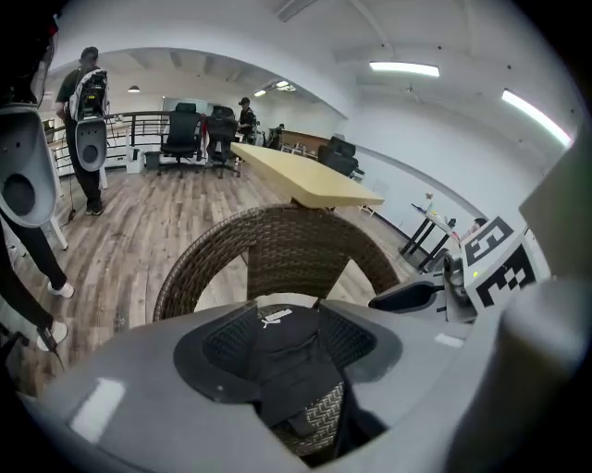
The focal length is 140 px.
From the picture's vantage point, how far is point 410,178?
8.685ft

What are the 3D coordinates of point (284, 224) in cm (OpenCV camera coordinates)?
(-1.9, -2.3, 32.0)

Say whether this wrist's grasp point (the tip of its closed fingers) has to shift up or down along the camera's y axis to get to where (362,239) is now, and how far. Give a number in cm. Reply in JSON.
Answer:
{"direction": "up", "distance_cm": 3.8}

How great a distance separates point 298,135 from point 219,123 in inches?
187.70

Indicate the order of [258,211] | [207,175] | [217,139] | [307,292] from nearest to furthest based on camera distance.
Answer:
[258,211] → [307,292] → [217,139] → [207,175]

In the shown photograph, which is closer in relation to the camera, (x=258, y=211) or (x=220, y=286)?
(x=258, y=211)

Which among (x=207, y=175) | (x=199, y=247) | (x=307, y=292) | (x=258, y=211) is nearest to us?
(x=199, y=247)

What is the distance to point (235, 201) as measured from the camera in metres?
1.701

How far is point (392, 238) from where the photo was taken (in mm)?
2516

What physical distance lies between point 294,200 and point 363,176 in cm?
413.5

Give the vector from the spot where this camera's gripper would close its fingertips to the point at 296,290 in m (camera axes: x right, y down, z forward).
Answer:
(0.003, 0.121, 0.301)

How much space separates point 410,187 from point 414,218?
2.454ft

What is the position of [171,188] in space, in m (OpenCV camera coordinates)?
(-1.593, -0.596, 1.445)

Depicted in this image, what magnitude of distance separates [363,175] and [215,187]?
3800 millimetres

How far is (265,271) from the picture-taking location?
13.73 inches

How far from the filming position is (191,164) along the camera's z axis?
223.2cm

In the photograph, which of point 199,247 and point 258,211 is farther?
point 258,211

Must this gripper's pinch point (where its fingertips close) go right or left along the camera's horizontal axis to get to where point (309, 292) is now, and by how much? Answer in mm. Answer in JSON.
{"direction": "right", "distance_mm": 45}

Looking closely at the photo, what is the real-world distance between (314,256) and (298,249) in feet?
0.172

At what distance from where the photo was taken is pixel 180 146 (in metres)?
1.629

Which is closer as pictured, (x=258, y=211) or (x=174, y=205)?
(x=258, y=211)

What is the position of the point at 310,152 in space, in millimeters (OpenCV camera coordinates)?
(679, -3163, 4945)

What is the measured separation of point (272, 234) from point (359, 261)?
0.856ft

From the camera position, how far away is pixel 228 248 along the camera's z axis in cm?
26.0

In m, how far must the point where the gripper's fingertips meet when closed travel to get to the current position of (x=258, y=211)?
0.222

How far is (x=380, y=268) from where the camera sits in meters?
0.342

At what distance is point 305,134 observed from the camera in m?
5.003
